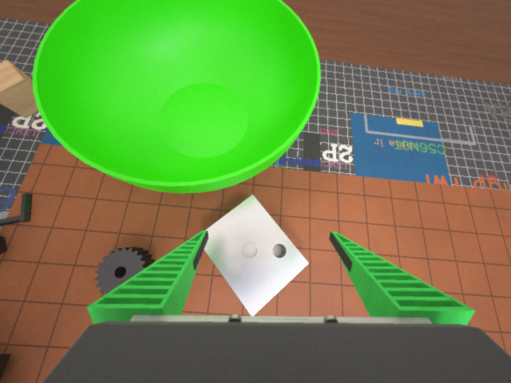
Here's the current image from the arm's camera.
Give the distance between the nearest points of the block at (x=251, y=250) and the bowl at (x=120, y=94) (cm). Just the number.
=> 2
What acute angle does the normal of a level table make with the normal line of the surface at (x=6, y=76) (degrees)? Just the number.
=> 0
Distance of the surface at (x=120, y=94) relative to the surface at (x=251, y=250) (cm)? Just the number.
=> 23
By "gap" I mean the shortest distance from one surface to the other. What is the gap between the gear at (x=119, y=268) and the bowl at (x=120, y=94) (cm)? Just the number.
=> 6
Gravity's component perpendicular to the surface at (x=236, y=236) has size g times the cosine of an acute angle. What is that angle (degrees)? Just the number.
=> 0
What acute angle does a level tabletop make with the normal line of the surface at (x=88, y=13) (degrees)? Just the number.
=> 1
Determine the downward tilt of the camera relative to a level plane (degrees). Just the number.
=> 73
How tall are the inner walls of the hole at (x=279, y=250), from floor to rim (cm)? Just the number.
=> 2
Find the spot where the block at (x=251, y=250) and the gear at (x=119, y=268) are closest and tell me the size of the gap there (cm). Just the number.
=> 5
